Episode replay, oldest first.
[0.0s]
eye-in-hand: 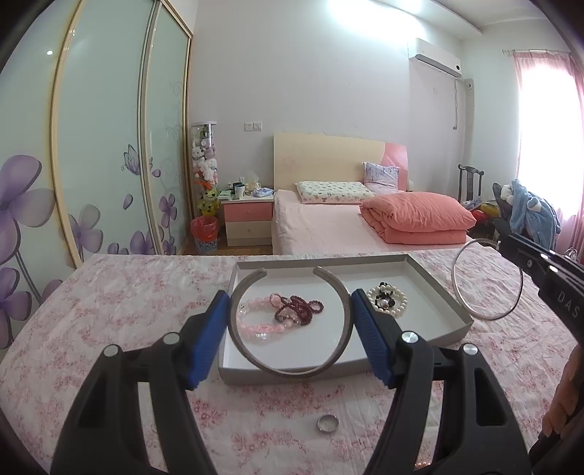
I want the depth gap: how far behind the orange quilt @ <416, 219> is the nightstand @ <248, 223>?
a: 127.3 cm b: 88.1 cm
b
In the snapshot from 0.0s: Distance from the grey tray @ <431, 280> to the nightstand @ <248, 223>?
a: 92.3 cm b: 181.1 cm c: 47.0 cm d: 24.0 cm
b
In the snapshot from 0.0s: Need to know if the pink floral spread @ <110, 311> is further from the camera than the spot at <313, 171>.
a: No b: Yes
a
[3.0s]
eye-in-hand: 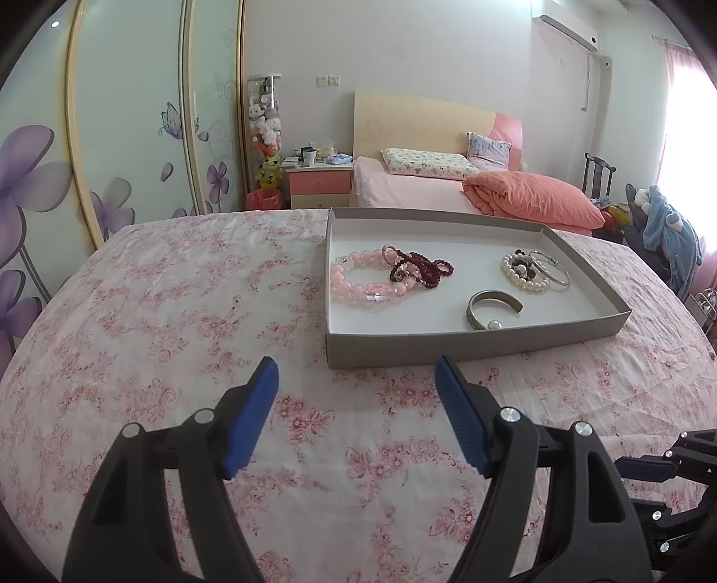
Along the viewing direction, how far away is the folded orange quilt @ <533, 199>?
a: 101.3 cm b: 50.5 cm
a
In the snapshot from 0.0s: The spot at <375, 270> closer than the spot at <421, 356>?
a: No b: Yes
a
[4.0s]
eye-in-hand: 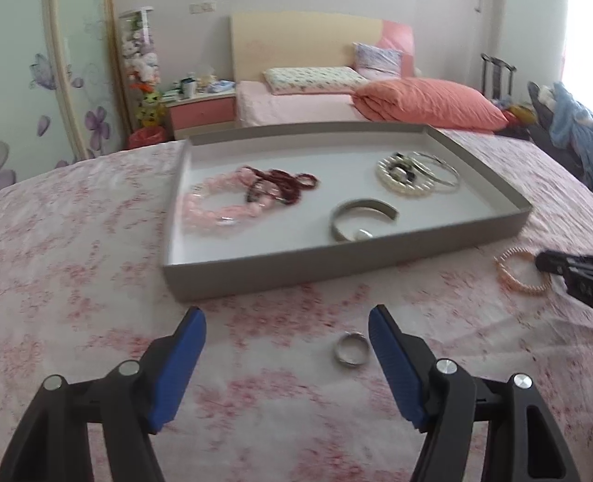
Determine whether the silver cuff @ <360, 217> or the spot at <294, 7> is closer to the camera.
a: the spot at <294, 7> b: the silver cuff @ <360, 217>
b
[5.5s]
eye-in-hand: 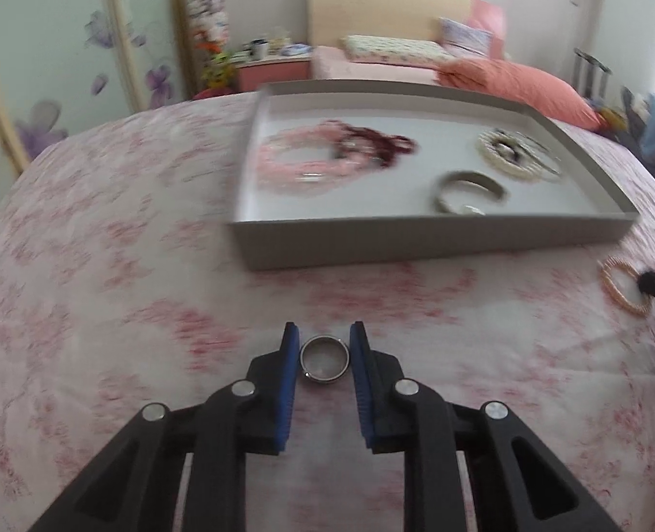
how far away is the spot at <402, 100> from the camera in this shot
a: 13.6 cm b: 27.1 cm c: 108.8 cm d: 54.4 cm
b
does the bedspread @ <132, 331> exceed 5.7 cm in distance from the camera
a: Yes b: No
a
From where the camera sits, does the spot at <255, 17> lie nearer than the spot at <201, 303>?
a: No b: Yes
a
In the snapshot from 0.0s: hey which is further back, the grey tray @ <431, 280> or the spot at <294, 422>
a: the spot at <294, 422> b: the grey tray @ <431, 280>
b
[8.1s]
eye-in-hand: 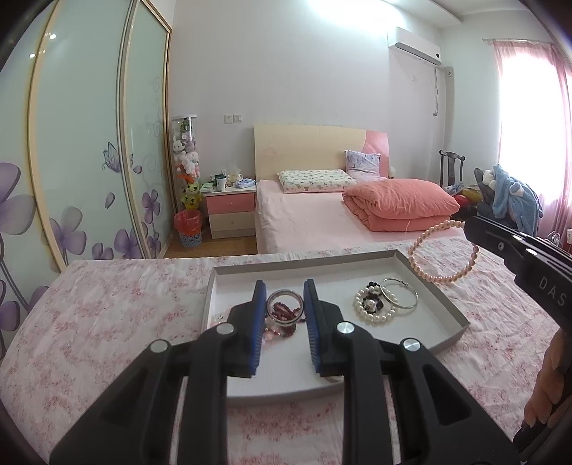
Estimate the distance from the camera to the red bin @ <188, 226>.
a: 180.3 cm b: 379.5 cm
a
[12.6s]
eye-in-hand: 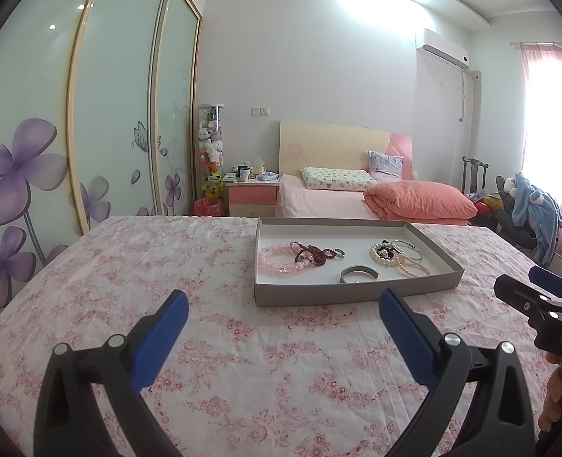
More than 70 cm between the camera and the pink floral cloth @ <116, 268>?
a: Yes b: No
b
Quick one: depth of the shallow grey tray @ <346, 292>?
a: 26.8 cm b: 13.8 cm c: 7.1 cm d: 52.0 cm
a
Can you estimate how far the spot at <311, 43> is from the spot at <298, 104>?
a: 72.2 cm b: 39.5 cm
a
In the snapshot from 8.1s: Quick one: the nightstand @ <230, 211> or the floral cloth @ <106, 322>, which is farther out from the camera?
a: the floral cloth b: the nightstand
b
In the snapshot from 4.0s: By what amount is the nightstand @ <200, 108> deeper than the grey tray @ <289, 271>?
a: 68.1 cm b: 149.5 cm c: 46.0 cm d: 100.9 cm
b
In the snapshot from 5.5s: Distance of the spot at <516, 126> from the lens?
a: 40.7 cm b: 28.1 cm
b
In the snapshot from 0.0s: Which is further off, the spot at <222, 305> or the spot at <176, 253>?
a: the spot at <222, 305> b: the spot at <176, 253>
b
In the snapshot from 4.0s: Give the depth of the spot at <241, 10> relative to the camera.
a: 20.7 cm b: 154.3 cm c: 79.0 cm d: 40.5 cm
b
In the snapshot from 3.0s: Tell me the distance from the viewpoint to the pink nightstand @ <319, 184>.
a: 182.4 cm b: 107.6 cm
a
